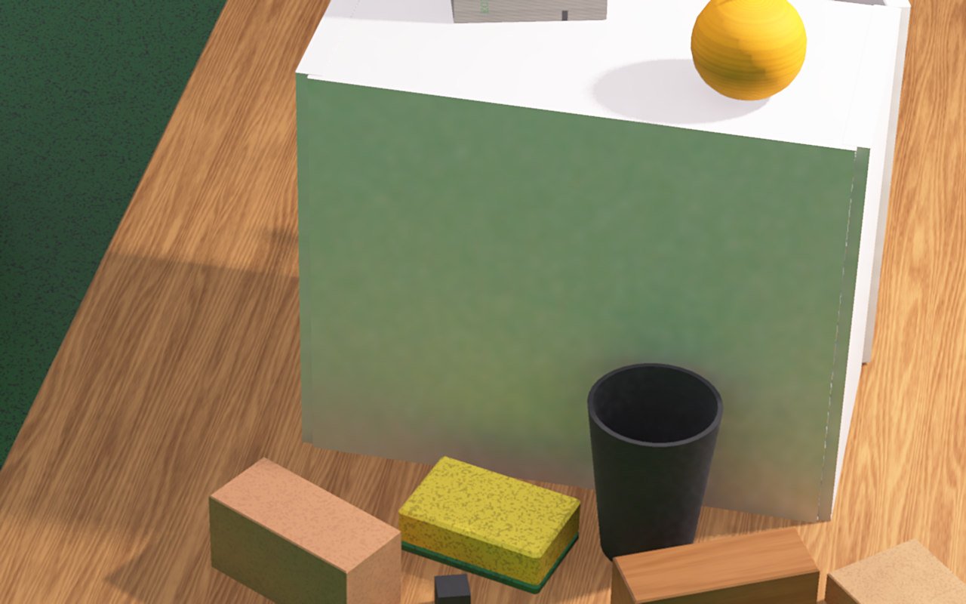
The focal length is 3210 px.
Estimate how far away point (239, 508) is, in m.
1.805
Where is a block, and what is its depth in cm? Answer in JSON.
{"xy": [452, 590], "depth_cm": 180.5}
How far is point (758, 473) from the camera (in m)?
1.876
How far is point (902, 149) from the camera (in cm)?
221.5
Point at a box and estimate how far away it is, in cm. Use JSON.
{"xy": [301, 541], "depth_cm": 178.2}
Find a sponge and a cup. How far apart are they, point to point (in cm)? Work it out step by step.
Sponge: pixel (490, 525), depth ≈ 183.4 cm
Cup: pixel (651, 454), depth ≈ 178.3 cm
Gap in the image plane ≈ 9.9 cm
Depth gap = 183.4 − 178.3 = 5.1 cm
Straight-line distance = √(gap in the image plane² + depth gap²) = √(9.9² + 5.1²) = 11.1 cm
